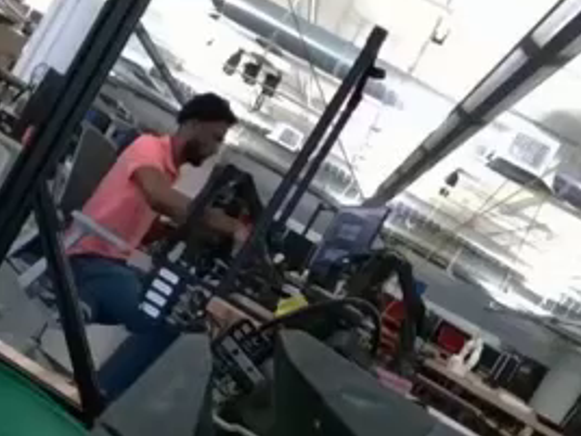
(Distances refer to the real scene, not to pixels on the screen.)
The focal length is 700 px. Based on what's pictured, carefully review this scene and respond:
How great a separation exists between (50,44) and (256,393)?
15.604 feet

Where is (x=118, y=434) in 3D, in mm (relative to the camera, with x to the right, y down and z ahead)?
(-18, 22, 69)

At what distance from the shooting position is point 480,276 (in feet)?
17.876

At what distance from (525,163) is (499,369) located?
146.7 centimetres

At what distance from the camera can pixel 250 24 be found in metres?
5.280

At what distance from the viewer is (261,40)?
5.287 meters

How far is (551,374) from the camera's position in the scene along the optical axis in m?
5.392

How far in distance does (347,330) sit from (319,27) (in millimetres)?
4888

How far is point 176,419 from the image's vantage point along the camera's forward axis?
7.4cm

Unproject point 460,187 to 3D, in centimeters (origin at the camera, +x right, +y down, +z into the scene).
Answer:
(120.2, -21.5, 546.7)

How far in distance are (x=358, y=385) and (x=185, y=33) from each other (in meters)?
5.425

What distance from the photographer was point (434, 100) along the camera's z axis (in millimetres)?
5324

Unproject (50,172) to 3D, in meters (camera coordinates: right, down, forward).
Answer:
(-0.276, -0.053, 0.784)

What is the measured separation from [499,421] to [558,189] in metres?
1.719

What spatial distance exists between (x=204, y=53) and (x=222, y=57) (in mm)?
133

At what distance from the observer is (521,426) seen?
15.165ft

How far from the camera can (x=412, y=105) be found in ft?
17.452

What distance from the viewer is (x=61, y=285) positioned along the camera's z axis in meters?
0.756
